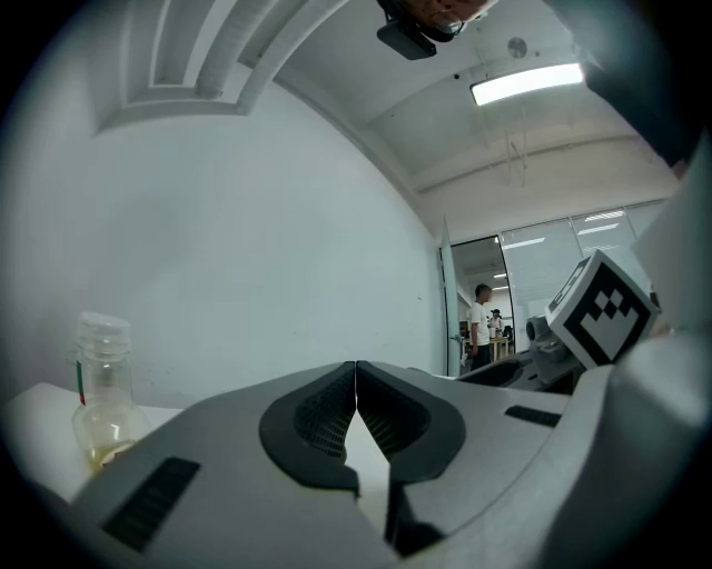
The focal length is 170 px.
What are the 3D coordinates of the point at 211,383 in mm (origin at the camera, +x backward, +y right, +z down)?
(-362, -427, 301)

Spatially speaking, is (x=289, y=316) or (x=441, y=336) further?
(x=441, y=336)

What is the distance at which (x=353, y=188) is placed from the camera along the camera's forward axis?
1.06m

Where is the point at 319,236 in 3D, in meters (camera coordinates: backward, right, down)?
(-0.779, -0.172, -0.227)

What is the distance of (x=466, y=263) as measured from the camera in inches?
97.41

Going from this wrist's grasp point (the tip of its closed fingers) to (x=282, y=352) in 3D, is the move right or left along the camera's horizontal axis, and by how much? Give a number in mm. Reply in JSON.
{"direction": "left", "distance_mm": 275}

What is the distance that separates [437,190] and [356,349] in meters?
3.01

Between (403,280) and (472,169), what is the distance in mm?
2346

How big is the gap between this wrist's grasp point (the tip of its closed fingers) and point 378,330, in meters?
0.94

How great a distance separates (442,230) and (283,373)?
2.80 meters

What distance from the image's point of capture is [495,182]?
191.2 centimetres

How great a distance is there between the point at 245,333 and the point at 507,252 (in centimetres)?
275.5

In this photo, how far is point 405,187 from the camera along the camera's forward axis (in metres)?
2.35

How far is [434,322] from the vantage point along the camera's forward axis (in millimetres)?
1845

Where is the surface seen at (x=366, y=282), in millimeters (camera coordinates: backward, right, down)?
(-994, 65, -2)

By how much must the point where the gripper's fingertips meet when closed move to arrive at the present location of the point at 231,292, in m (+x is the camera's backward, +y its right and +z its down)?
(-0.354, -0.401, -0.023)

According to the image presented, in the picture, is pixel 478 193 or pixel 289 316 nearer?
pixel 289 316

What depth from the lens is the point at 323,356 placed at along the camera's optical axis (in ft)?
2.24

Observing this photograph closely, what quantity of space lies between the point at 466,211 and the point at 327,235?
2498 millimetres

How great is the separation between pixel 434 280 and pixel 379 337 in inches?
56.44

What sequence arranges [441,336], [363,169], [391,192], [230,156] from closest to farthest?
1. [230,156]
2. [363,169]
3. [391,192]
4. [441,336]

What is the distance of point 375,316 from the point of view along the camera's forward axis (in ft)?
3.31

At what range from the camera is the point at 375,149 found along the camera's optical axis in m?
1.83

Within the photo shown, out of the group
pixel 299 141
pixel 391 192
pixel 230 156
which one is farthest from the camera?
pixel 391 192

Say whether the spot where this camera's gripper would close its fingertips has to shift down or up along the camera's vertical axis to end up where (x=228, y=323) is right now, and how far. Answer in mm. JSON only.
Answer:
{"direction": "down", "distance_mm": 74}

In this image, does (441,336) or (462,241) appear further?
(462,241)

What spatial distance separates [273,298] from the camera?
0.57m
